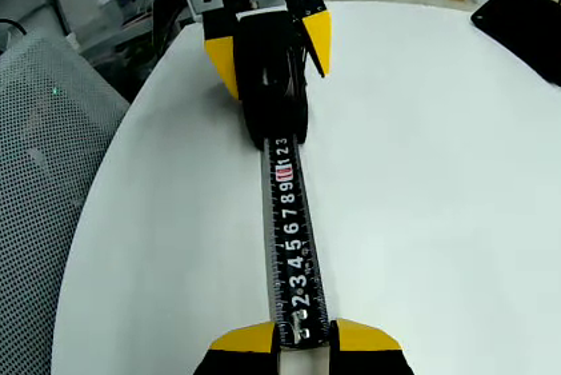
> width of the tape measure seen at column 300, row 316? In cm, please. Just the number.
2.5
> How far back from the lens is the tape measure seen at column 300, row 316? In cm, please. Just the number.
11.9
